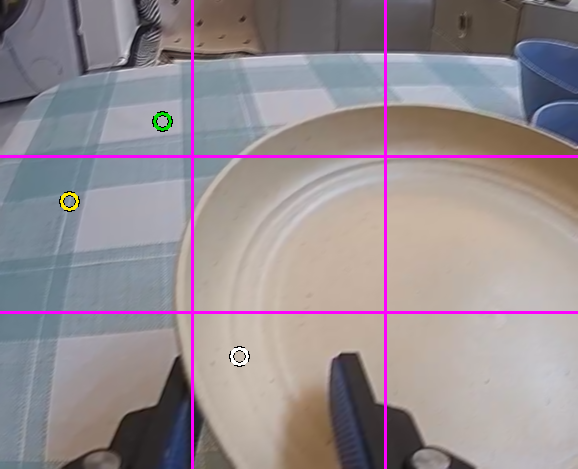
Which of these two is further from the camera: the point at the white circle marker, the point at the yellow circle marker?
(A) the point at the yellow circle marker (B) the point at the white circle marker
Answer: A
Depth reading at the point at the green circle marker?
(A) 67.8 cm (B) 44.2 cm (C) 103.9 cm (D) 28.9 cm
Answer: B
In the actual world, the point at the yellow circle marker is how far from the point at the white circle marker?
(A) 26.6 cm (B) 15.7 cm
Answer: A
